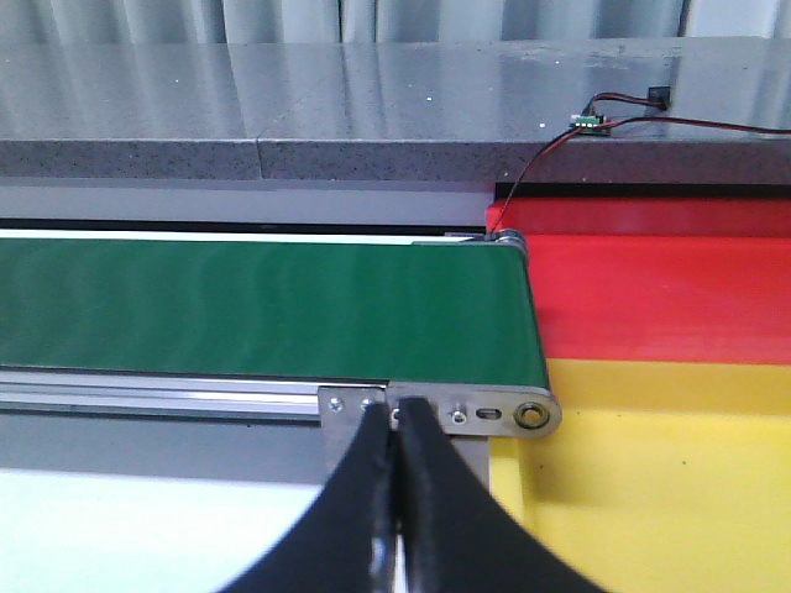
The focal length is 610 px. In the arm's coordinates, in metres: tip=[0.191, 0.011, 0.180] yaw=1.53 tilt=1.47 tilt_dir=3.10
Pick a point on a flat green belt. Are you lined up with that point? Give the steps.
Flat green belt: at (260, 309)
Spot straight below the gripper: below the image
Offset right in the image: about -0.085 m
Offset up in the image: about 0.217 m
Image right, in the arm's axes = (cos(yaw), sin(yaw)) = (cos(1.53), sin(1.53)) = (0.041, 0.999)
Image up, in the arm's axes = (-sin(yaw), cos(yaw)) = (-0.999, 0.041)
Move = offset right * image right + offset up * image up = -0.085 * (0.041, 0.999) + 0.217 * (-0.999, 0.041) = (-0.220, -0.076) m
Target = tip + move = (0.191, 0.011) + (-0.220, -0.076) = (-0.029, -0.065) m
Length of the move = sqrt((-0.220)^2 + (-0.076)^2) = 0.233 m
Lined up (within 0.02 m)? 0.233 >= 0.02, so no
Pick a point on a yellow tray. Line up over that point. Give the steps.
Yellow tray: at (666, 482)
Spot straight below the gripper: below the image
Offset right in the image: about 0.129 m
Offset up in the image: about 0.148 m
Image right, in the arm's axes = (cos(yaw), sin(yaw)) = (cos(1.53), sin(1.53)) = (0.041, 0.999)
Image up, in the arm's axes = (-sin(yaw), cos(yaw)) = (-0.999, 0.041)
Move = offset right * image right + offset up * image up = 0.129 * (0.041, 0.999) + 0.148 * (-0.999, 0.041) = (-0.143, 0.135) m
Target = tip + move = (0.191, 0.011) + (-0.143, 0.135) = (0.048, 0.146) m
Length of the move = sqrt((-0.143)^2 + 0.135^2) = 0.197 m
Lined up before moving (within 0.02 m)? 0.197 >= 0.02, so no
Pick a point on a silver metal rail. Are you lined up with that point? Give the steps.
Silver metal rail: at (160, 395)
Spot straight below the gripper: below the image
Offset right in the image: about -0.124 m
Offset up in the image: about 0.156 m
Image right, in the arm's axes = (cos(yaw), sin(yaw)) = (cos(1.53), sin(1.53)) = (0.041, 0.999)
Image up, in the arm's axes = (-sin(yaw), cos(yaw)) = (-0.999, 0.041)
Move = offset right * image right + offset up * image up = -0.124 * (0.041, 0.999) + 0.156 * (-0.999, 0.041) = (-0.161, -0.117) m
Target = tip + move = (0.191, 0.011) + (-0.161, -0.117) = (0.030, -0.106) m
Length of the move = sqrt((-0.161)^2 + (-0.117)^2) = 0.199 m
Lined up (within 0.02 m)? 0.199 >= 0.02, so no
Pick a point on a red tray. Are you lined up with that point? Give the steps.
Red tray: at (666, 297)
Spot straight below the gripper: below the image
Offset right in the image: about 0.201 m
Offset up in the image: about 0.330 m
Image right, in the arm's axes = (cos(yaw), sin(yaw)) = (cos(1.53), sin(1.53)) = (0.041, 0.999)
Image up, in the arm's axes = (-sin(yaw), cos(yaw)) = (-0.999, 0.041)
Move = offset right * image right + offset up * image up = 0.201 * (0.041, 0.999) + 0.330 * (-0.999, 0.041) = (-0.321, 0.214) m
Target = tip + move = (0.191, 0.011) + (-0.321, 0.214) = (-0.130, 0.225) m
Length of the move = sqrt((-0.321)^2 + 0.214^2) = 0.386 m
Lined up (within 0.02 m)? 0.386 >= 0.02, so no
